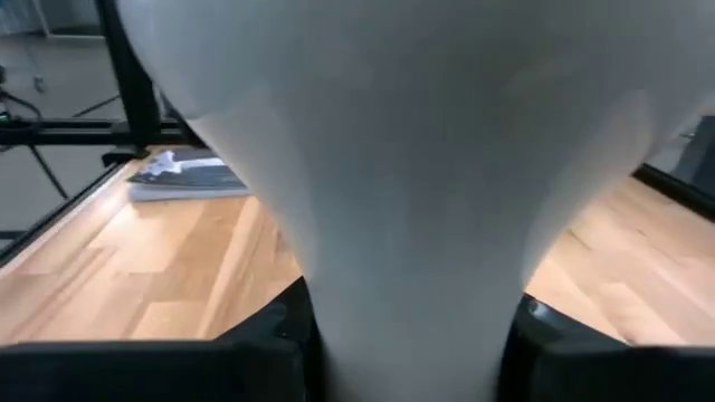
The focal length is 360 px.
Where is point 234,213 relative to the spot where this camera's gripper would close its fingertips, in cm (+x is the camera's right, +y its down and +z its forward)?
(-14.7, -0.7, 28.6)

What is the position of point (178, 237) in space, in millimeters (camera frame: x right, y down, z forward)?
(-177, 33, 354)

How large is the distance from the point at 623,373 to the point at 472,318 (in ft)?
0.075

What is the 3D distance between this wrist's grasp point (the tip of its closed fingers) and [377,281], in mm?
51

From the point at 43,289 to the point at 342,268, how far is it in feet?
1.115

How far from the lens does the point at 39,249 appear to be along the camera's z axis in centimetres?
32.8

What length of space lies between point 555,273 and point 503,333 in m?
0.302

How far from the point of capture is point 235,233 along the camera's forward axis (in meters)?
0.363

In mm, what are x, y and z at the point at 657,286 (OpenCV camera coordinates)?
(262, 73, 313)

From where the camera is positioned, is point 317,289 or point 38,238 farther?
point 38,238

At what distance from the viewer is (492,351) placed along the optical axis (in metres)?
0.066

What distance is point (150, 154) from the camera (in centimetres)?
53.5

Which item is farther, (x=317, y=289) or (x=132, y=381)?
(x=317, y=289)

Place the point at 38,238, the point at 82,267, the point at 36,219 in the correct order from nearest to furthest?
the point at 82,267 → the point at 38,238 → the point at 36,219

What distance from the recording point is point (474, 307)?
61 millimetres

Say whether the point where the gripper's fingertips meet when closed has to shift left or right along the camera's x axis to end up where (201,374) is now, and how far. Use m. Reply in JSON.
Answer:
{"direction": "left", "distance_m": 0.026}

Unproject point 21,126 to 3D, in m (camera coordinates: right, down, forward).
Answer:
(-0.525, -0.120, 0.558)

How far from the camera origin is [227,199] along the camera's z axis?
1.392ft

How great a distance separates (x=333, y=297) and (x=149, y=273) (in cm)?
30.2

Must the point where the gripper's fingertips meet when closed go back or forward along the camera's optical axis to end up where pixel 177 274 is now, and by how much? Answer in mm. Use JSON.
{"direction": "forward", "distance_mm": 198}

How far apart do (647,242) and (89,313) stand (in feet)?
1.682

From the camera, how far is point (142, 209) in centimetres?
39.8

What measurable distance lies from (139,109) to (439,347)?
0.608 metres

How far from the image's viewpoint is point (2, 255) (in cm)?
31.9

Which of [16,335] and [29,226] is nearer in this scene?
[16,335]

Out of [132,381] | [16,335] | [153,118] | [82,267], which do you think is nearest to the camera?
[132,381]

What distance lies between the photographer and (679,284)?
317mm
